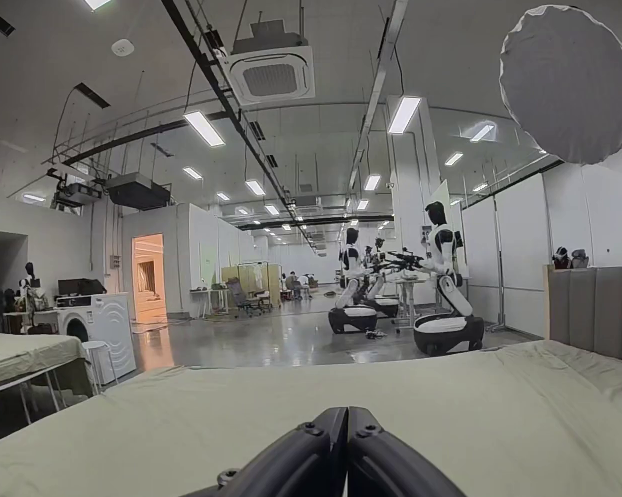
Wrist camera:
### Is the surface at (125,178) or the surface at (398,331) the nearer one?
the surface at (398,331)

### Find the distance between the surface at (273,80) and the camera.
3.19 m

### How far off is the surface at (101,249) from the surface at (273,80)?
6.37 m

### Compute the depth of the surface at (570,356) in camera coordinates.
0.72 m

